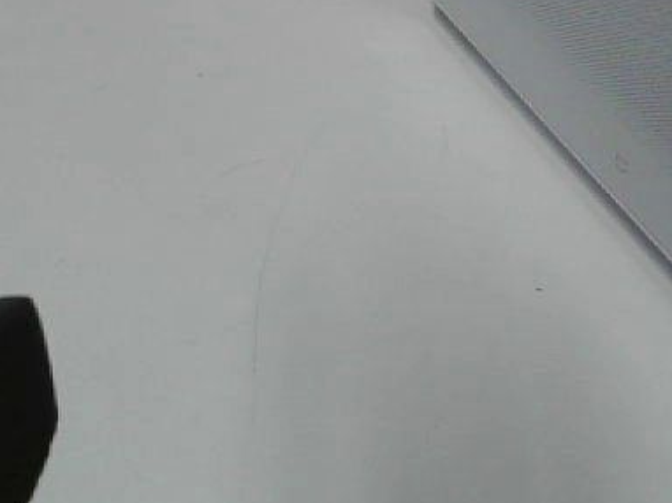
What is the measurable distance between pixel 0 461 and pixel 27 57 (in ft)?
1.47

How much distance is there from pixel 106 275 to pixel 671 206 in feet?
0.89

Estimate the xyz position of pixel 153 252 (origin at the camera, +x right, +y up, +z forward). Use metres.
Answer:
(-0.089, 0.000, 0.435)

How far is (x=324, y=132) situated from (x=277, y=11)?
0.354 ft

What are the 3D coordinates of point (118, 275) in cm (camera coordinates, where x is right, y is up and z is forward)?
(-10.4, -1.1, 42.9)

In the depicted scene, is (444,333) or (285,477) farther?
(444,333)

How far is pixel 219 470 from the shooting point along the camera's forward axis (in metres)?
0.37

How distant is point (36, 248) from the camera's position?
0.44m

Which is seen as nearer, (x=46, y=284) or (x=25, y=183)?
(x=46, y=284)

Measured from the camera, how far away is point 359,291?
1.377 feet

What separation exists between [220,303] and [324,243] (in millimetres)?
59

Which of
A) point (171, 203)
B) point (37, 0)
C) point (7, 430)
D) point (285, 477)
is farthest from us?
point (37, 0)

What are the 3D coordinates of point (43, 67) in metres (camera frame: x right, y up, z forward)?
(-0.170, 0.107, 0.511)

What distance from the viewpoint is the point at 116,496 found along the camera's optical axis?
0.37 metres

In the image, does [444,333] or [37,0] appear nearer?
[444,333]

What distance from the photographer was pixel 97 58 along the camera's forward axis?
51.5 centimetres

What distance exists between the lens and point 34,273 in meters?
0.43

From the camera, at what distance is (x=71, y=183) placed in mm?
461

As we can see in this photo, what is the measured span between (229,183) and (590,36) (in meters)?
0.20

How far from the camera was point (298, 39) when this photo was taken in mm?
522

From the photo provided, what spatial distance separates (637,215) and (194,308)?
22.3 cm

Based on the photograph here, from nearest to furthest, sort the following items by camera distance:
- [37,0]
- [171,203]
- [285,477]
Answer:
[285,477]
[171,203]
[37,0]

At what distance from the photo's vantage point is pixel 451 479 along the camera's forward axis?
1.208 ft
